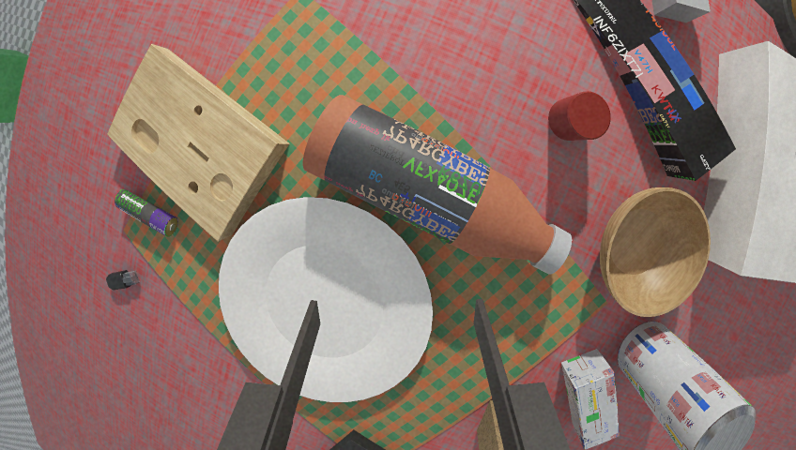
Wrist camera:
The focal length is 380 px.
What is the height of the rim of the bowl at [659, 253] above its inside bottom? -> roughly 4 centimeters
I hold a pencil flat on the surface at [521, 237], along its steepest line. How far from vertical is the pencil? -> roughly 68 deg
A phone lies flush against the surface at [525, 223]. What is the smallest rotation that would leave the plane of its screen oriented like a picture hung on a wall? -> roughly 59 deg
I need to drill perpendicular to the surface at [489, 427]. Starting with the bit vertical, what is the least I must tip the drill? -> roughly 90 deg
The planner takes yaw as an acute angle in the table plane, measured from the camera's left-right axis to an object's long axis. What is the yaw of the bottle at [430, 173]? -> roughly 26 deg
